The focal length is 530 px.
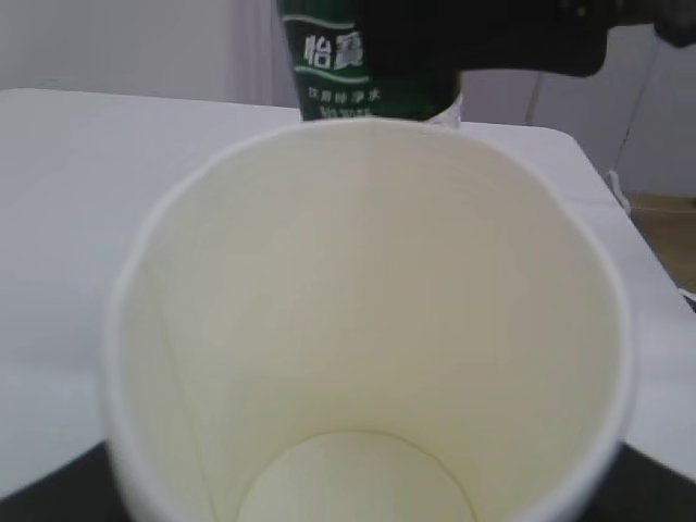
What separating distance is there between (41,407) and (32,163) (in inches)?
10.38

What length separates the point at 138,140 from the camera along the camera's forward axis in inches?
18.44

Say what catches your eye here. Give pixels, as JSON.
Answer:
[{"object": "cup", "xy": [370, 327]}]

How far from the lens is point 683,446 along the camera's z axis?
0.221 m

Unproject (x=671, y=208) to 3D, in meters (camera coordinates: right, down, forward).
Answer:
(1.060, -0.114, 1.769)

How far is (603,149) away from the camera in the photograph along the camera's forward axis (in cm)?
164.4

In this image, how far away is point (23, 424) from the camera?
0.213m

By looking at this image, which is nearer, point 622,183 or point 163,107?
point 163,107

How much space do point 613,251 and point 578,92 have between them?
1.354 metres

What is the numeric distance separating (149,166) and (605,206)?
0.351 m

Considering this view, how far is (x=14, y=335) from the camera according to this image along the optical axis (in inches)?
10.03

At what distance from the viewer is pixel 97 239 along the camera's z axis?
13.00 inches

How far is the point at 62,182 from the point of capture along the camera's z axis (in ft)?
1.287

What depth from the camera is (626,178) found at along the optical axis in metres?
1.708

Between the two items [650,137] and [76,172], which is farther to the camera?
[650,137]

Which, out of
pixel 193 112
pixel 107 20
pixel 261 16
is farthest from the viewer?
pixel 261 16

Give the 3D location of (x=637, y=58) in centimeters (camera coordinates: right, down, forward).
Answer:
(80.1, -51.2, 149.3)

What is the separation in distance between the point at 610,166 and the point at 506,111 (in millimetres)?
422
